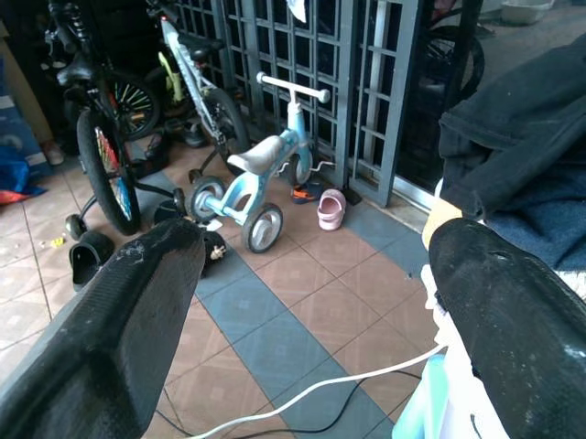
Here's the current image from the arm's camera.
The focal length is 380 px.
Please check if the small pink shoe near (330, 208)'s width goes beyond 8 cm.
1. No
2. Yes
2. Yes
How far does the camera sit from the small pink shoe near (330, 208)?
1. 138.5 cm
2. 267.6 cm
1. 138.5 cm
